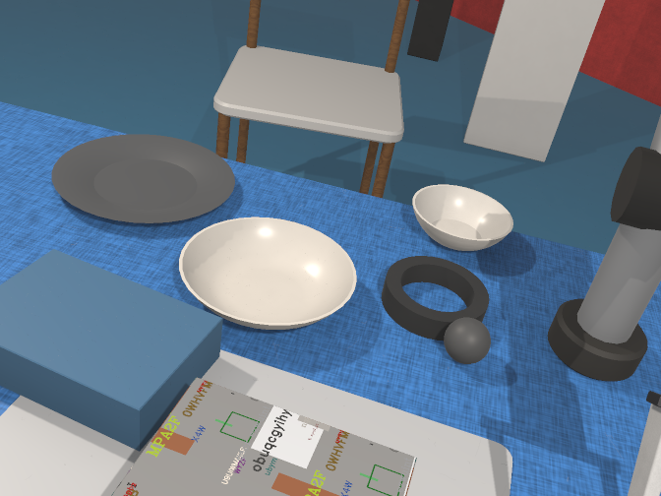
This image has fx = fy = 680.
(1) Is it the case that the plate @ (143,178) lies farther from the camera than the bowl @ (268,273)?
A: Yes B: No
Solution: A
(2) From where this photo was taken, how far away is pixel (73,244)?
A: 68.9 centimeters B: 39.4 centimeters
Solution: A
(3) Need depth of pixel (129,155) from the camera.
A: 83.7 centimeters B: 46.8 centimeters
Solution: A
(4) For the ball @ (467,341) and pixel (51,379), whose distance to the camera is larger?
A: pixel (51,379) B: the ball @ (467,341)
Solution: B
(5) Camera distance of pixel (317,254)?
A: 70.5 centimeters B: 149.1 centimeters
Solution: A
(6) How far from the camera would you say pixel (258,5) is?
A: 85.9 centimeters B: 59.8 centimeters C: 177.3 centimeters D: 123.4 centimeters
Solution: C
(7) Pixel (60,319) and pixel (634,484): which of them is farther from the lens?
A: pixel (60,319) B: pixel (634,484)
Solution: A
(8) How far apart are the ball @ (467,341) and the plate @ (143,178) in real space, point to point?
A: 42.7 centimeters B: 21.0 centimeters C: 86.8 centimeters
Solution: A
